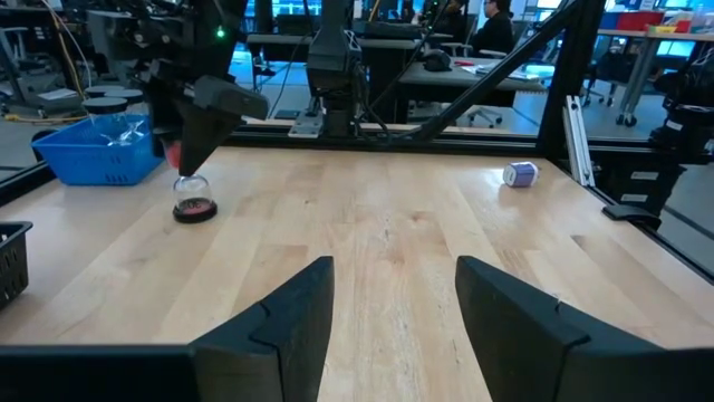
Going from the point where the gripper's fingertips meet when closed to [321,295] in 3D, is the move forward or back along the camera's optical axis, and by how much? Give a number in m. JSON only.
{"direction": "back", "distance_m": 0.025}

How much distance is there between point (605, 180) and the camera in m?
0.617

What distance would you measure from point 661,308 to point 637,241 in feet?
0.376

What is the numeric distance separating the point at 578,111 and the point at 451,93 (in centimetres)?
40.2

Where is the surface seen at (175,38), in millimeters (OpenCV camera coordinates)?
(-155, -140, 301)

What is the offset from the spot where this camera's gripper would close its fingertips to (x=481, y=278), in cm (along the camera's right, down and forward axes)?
(2.0, -0.1, -2.1)

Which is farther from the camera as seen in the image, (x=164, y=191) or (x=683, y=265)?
(x=164, y=191)

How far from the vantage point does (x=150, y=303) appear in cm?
27.8

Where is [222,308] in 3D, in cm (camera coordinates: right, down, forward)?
(-10.5, 8.0, 27.6)

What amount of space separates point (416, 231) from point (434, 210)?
56 millimetres

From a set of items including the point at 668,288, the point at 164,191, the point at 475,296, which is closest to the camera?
the point at 475,296

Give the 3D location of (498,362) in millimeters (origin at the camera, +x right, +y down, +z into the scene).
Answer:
(31, 35, 81)

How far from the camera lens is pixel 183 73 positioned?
0.317m

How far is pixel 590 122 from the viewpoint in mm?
3412

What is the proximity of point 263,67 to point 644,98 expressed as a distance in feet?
14.237

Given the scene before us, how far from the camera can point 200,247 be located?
34.6 cm

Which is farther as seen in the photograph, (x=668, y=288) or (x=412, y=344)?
(x=668, y=288)

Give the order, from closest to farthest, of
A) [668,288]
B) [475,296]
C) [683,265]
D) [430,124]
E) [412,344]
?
[475,296]
[412,344]
[668,288]
[683,265]
[430,124]

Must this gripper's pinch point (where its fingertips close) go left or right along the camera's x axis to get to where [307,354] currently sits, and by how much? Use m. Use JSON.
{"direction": "left", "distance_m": 0.021}

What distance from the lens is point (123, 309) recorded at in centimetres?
27.1

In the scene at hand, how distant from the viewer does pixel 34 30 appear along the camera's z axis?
10.691 feet

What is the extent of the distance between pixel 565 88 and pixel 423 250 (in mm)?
397

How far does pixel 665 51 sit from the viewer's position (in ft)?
11.338

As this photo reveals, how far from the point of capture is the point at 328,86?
57.1cm

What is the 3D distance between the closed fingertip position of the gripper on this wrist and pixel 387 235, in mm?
270

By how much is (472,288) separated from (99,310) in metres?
0.290

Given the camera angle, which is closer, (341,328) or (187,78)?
(341,328)
